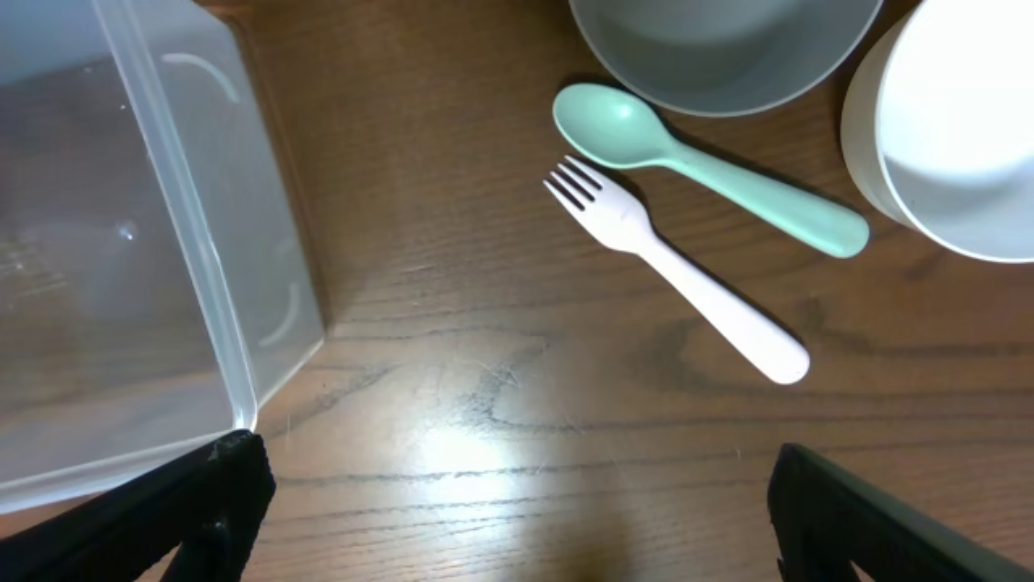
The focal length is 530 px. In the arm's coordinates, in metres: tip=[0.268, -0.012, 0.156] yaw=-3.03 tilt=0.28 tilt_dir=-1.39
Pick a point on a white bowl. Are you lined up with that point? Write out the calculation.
White bowl: pixel (939, 105)
Spot straight below the gripper: (520, 307)
Gap right in the image ≈ 0.191 m
Gap up in the image ≈ 0.097 m
Image right, in the arm's axes = (cos(yaw), sin(yaw)) = (cos(-3.03), sin(-3.03)) = (-0.994, -0.111)
Image up, in the arm's axes = (-sin(yaw), cos(yaw)) = (0.111, -0.994)
Move = gap right × image right + gap up × image up = 0.191 × (-0.994, -0.111) + 0.097 × (0.111, -0.994) = (-0.179, -0.118) m
Goal = tip + move = (0.268, -0.012) + (-0.179, -0.118) = (0.089, -0.130) m
Length of the move = √((-0.179)² + (-0.118)²) = 0.214 m
Lined up (within 0.02 m)? 0.214 ≥ 0.02, so no
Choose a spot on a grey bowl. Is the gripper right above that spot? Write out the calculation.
Grey bowl: pixel (719, 57)
Spot straight below the gripper: (520, 307)
Gap right in the image ≈ 0.090 m
Gap up in the image ≈ 0.118 m
Image right, in the arm's axes = (cos(yaw), sin(yaw)) = (cos(-3.03), sin(-3.03)) = (-0.994, -0.111)
Image up, in the arm's axes = (-sin(yaw), cos(yaw)) = (0.111, -0.994)
Move = gap right × image right + gap up × image up = 0.090 × (-0.994, -0.111) + 0.118 × (0.111, -0.994) = (-0.076, -0.127) m
Goal = tip + move = (0.268, -0.012) + (-0.076, -0.127) = (0.192, -0.139) m
Length of the move = √((-0.076)² + (-0.127)²) = 0.148 m
Lined up (within 0.02 m)? 0.148 ≥ 0.02, so no
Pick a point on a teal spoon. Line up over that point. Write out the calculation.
Teal spoon: pixel (608, 123)
Spot straight below the gripper: (520, 307)
Gap right in the image ≈ 0.039 m
Gap up in the image ≈ 0.087 m
Image right, in the arm's axes = (cos(yaw), sin(yaw)) = (cos(-3.03), sin(-3.03)) = (-0.994, -0.111)
Image up, in the arm's axes = (-sin(yaw), cos(yaw)) = (0.111, -0.994)
Move = gap right × image right + gap up × image up = 0.039 × (-0.994, -0.111) + 0.087 × (0.111, -0.994) = (-0.029, -0.091) m
Goal = tip + move = (0.268, -0.012) + (-0.029, -0.091) = (0.239, -0.103) m
Length of the move = √((-0.029)² + (-0.091)²) = 0.096 m
Lined up before the move (within 0.02 m)? 0.096 ≥ 0.02, so no
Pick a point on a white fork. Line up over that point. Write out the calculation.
White fork: pixel (605, 209)
Spot straight below the gripper: (520, 307)
Gap right in the image ≈ 0.040 m
Gap up in the image ≈ 0.049 m
Image right, in the arm's axes = (cos(yaw), sin(yaw)) = (cos(-3.03), sin(-3.03)) = (-0.994, -0.111)
Image up, in the arm's axes = (-sin(yaw), cos(yaw)) = (0.111, -0.994)
Move = gap right × image right + gap up × image up = 0.040 × (-0.994, -0.111) + 0.049 × (0.111, -0.994) = (-0.034, -0.053) m
Goal = tip + move = (0.268, -0.012) + (-0.034, -0.053) = (0.234, -0.065) m
Length of the move = √((-0.034)² + (-0.053)²) = 0.063 m
Lined up before the move (within 0.02 m)? 0.063 ≥ 0.02, so no
